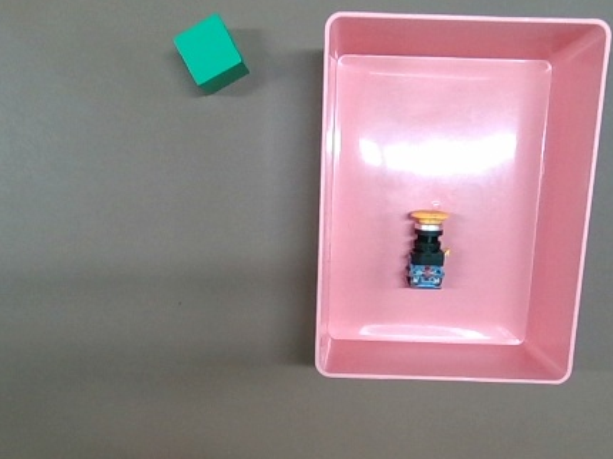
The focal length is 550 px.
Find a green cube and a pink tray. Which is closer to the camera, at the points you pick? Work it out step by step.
Green cube: at (210, 53), depth ≈ 51.4 cm
Pink tray: at (466, 117), depth ≈ 56.7 cm
Comparison: 51.4 < 56.7
Closer to the camera: green cube
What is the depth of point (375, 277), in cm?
60.4
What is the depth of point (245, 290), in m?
0.610
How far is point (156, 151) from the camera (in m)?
0.582
